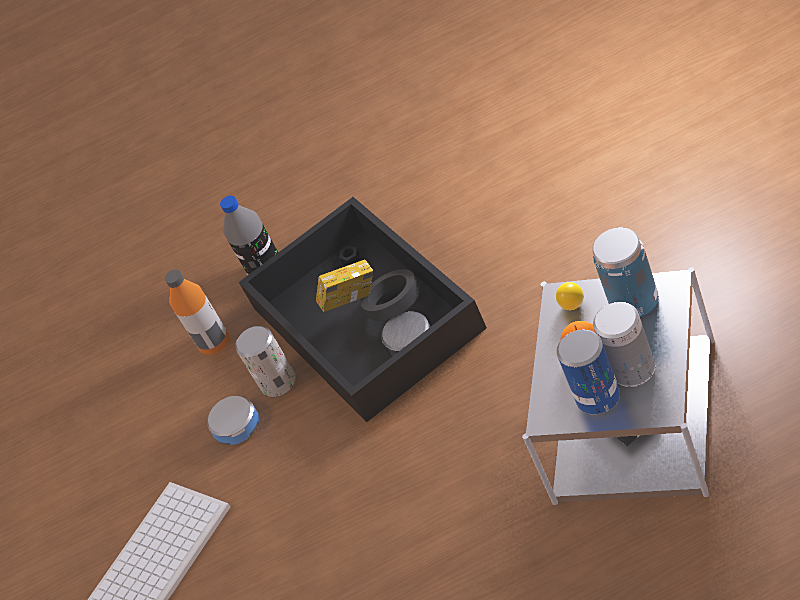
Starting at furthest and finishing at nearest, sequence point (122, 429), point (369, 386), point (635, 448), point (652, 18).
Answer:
point (652, 18) → point (122, 429) → point (369, 386) → point (635, 448)

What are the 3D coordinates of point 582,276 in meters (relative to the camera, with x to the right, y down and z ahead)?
(0.309, -0.040, 2.858)

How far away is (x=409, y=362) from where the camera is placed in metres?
2.786

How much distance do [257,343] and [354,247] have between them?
1.051ft

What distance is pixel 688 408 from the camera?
8.509ft

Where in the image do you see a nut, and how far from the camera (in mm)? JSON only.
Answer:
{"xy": [347, 253], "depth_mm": 3060}

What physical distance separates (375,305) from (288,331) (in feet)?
0.509

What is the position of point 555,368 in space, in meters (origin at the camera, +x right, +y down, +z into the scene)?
(0.232, 0.102, 2.518)

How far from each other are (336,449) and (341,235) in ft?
1.515

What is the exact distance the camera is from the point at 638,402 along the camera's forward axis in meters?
2.429

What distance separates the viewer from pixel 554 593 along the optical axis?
2477 millimetres

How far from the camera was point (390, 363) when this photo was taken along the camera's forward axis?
2.766 meters

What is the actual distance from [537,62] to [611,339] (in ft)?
3.340

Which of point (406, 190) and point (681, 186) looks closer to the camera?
point (681, 186)

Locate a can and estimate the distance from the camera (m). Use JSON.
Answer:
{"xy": [233, 420], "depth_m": 2.850}

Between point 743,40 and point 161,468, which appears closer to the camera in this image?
point 161,468

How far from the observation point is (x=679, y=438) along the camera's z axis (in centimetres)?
256.3

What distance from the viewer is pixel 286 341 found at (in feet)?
9.774

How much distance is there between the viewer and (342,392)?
2.810 m
